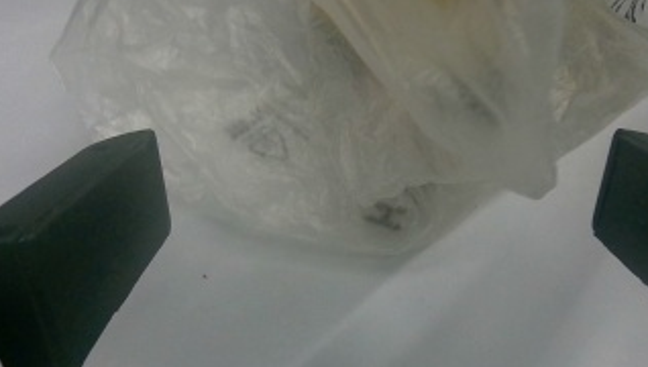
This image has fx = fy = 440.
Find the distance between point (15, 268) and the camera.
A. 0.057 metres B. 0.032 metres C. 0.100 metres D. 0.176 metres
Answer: A
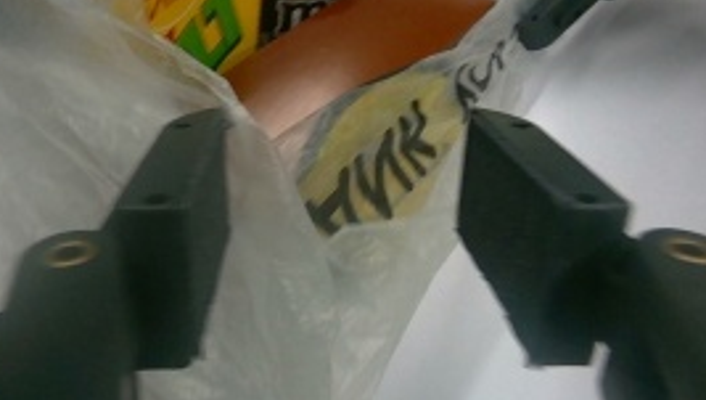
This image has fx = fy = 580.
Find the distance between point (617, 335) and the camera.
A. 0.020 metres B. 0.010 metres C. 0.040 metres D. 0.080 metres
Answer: D
